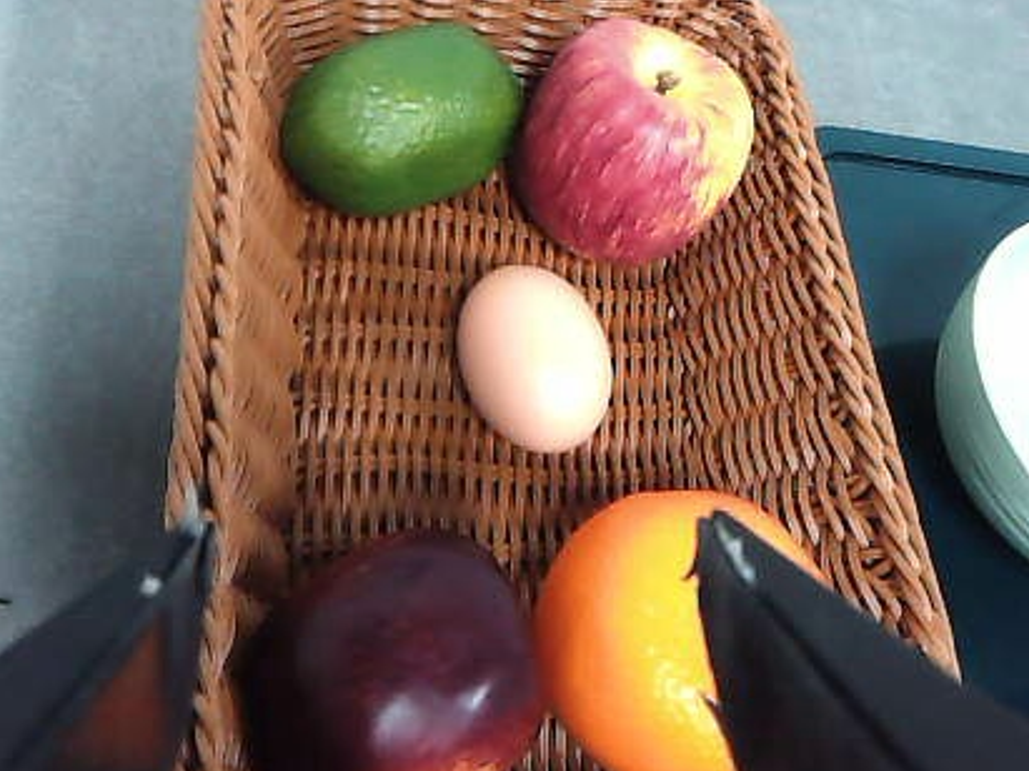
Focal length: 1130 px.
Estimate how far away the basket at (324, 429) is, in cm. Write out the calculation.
Real span ≈ 19.7 cm
Edges: (179, 384), (885, 408)
Apparent span = sqrt((885 - 179)^2 + (408 - 384)^2) = 706 px
Depth = focal length * real span / apparent span = 1130 * 19.7 / 706 = 31.5 cm
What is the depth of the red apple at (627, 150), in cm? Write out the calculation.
Real span ≈ 7.4 cm
Edges: (570, 246), (691, 44)
Apparent span = sqrt((691 - 570)^2 + (246 - 44)^2) = 235 px
Depth = focal length * real span / apparent span = 1130 * 7.4 / 235 = 35.6 cm
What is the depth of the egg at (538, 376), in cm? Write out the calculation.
Real span ≈ 5.8 cm
Edges: (511, 265), (557, 452)
Apparent span = sqrt((557 - 511)^2 + (452 - 265)^2) = 193 px
Depth = focal length * real span / apparent span = 1130 * 5.8 / 193 = 34.0 cm
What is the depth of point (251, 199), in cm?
31.1
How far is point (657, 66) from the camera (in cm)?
34.8
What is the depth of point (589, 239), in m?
0.360
